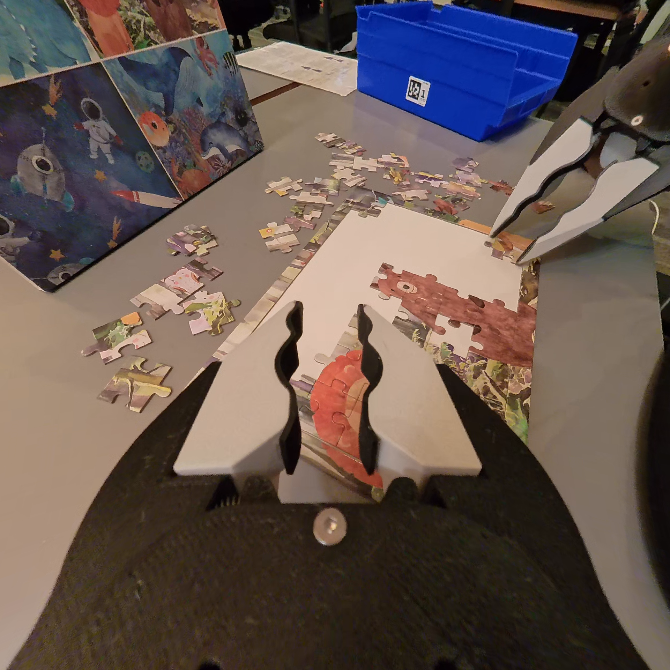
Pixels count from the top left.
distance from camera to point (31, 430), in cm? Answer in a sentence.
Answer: From the look of it, point (31, 430) is 16.7 cm from the camera.
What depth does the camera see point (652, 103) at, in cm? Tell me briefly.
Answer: The photo places point (652, 103) at a depth of 19.7 cm.
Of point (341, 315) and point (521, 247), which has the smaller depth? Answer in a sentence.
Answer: Of point (341, 315) and point (521, 247), the one in front from the camera's view is point (341, 315).
